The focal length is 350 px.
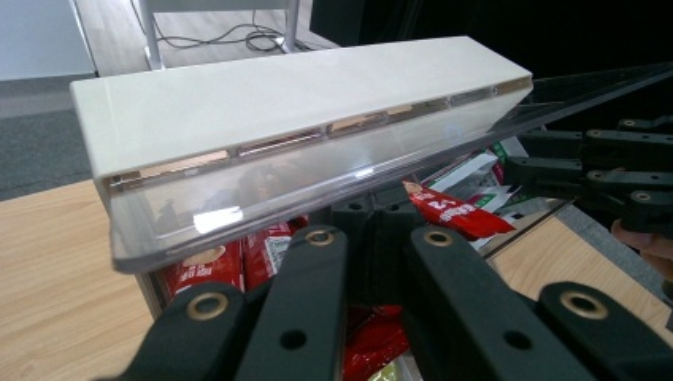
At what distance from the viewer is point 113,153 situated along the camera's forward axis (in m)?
0.121

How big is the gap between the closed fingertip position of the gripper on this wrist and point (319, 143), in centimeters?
4.4

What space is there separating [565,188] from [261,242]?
0.170 meters

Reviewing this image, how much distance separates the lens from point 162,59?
1.768 metres

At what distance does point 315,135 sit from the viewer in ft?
0.523

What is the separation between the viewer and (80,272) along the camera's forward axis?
33.9 centimetres

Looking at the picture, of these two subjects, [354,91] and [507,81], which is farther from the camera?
[507,81]

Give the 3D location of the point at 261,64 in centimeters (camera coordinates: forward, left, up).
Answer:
(18.2, 4.0, 6.7)

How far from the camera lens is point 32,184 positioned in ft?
3.651

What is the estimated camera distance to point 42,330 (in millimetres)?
299

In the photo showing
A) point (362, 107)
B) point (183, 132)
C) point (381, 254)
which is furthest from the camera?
point (362, 107)

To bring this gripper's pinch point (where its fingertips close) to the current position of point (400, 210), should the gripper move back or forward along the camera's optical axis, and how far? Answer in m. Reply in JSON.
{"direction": "back", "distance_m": 0.024}

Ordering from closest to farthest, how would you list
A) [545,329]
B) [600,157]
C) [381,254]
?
[545,329] → [381,254] → [600,157]

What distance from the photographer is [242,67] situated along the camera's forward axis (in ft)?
0.576

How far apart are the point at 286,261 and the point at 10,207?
0.459m

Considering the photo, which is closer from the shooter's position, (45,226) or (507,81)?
(507,81)

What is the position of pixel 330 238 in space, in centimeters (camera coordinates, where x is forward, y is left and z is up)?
(7.7, 0.1, -1.1)

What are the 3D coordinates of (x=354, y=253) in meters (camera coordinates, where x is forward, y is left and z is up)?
(0.089, -0.005, -0.016)

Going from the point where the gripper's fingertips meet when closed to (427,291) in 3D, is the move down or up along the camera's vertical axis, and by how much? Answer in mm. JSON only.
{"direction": "down", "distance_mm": 17}

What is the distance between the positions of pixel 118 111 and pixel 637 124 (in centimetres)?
28.6

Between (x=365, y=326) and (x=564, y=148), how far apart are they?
17.6cm

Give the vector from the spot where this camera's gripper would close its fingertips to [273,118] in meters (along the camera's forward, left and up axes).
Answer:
(0.041, 0.038, 0.034)

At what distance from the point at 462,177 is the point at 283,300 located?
17.1cm

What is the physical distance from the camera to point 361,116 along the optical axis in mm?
170

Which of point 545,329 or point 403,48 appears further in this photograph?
point 403,48

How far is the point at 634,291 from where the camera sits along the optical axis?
463 mm

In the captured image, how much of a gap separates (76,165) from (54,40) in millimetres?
571
